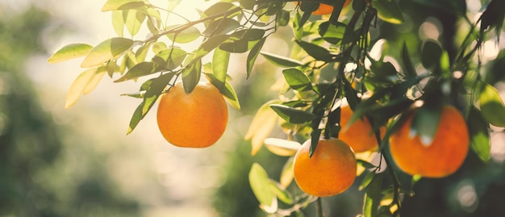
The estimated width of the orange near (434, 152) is 0.068 m.
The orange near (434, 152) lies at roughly 0.606 m from the camera.
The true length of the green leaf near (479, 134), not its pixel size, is 0.055 m.
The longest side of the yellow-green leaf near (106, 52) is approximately 0.055 m.
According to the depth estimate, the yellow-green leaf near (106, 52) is 0.701 m from the camera.
